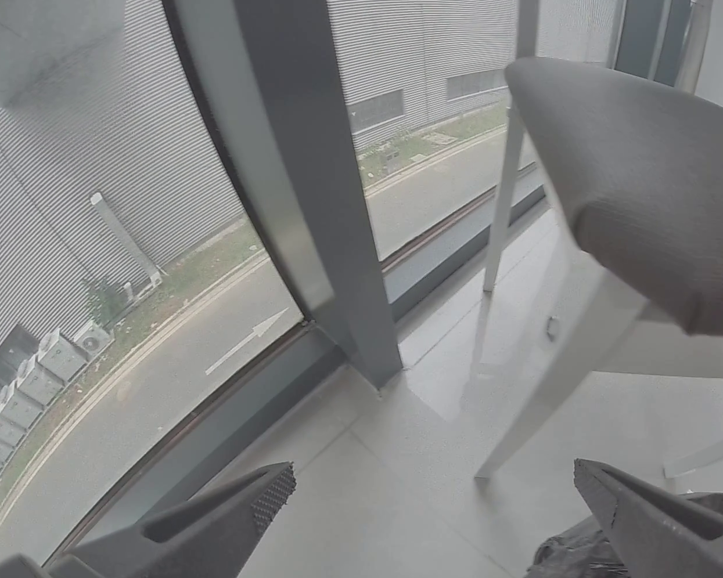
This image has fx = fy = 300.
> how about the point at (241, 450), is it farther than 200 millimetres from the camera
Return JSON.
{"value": true}
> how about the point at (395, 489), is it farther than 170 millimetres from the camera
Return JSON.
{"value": true}
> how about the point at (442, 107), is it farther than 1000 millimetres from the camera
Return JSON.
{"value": false}
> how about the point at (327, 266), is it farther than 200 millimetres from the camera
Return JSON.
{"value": true}
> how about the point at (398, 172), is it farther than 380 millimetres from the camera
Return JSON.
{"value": true}
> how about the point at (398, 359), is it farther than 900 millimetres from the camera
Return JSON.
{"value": false}
